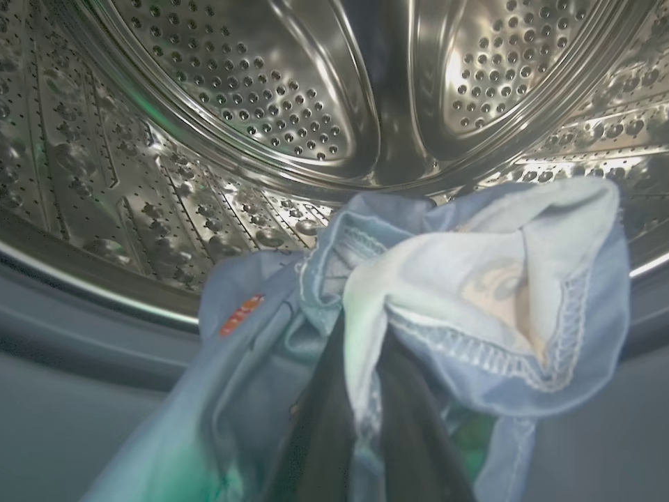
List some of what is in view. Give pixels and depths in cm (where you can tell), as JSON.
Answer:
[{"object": "steel drum", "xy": [245, 91], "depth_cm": 36.8}, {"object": "blue garment", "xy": [489, 293]}, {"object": "grey-blue gasket", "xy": [37, 335], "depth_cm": 12.5}]

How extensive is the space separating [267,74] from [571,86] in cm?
29.8

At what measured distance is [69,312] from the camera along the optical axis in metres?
0.136

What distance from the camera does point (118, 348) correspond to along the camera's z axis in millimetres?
136

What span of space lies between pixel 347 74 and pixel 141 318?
28.6cm

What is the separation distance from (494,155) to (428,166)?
0.239 feet

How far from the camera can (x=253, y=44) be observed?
33.8cm

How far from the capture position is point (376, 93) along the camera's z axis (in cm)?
34.3

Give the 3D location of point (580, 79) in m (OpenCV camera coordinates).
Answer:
(0.235, -0.166, 0.304)

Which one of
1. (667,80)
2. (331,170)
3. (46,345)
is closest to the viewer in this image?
(46,345)

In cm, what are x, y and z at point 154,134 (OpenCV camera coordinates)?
(-17.2, -11.2, 35.5)

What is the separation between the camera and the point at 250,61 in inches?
13.70

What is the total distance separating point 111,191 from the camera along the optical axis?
28.8cm

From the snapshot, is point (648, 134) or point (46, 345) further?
point (648, 134)

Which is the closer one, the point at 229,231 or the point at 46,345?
the point at 46,345

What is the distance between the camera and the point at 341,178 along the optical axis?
0.412 metres

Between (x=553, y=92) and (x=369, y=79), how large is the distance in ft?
0.603

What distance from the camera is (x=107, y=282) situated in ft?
0.501
